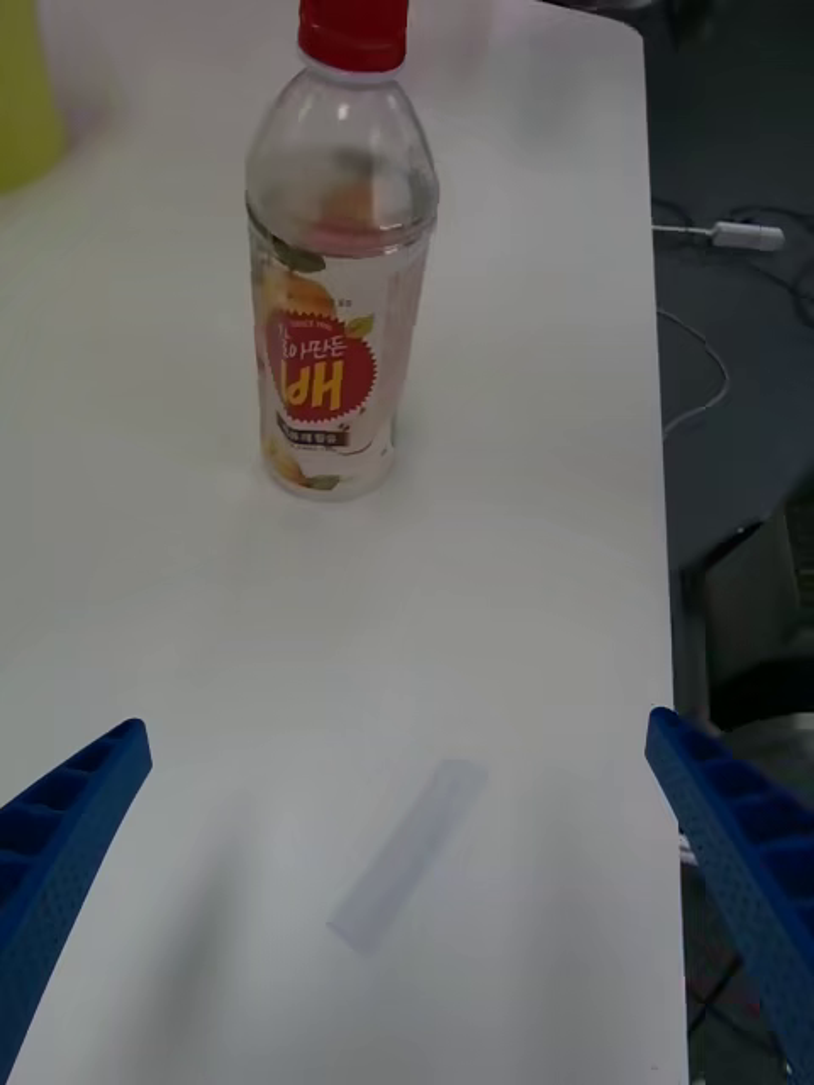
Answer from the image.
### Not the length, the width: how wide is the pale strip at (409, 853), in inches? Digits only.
0.8

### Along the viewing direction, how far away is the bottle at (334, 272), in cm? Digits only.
22.5

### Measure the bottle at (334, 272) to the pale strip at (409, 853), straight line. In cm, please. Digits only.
21.4

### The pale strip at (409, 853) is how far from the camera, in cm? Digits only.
25.5

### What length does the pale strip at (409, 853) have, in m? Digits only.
0.080

